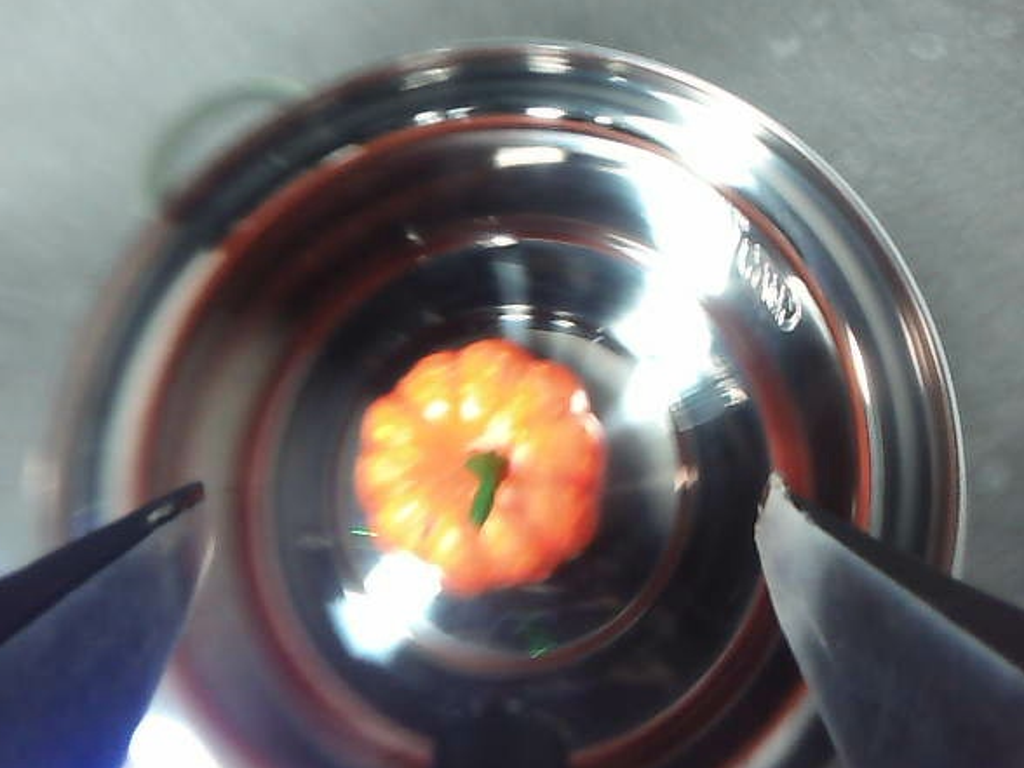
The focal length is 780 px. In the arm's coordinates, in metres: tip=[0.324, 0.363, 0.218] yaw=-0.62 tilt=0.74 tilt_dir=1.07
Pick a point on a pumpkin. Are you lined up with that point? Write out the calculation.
Pumpkin: pixel (481, 464)
Going straight down, the gripper lands at: (533, 590)
Offset right in the image ≈ -0.009 m
Offset up in the image ≈ 0.027 m
Image right, in the arm's axes = (cos(yaw), sin(yaw)) = (cos(-0.62), sin(-0.62)) = (0.814, -0.581)
Image up, in the arm's axes = (-sin(yaw), cos(yaw)) = (0.581, 0.814)
Move = offset right × image right + offset up × image up = -0.009 × (0.814, -0.581) + 0.027 × (0.581, 0.814) = (0.008, 0.027) m
New position = tip + move = (0.324, 0.363) + (0.008, 0.027) = (0.332, 0.390) m
Length of the move = √(0.008² + 0.027²) = 0.028 m
Lined up (within 0.02 m)? 0.028 ≥ 0.02, so no
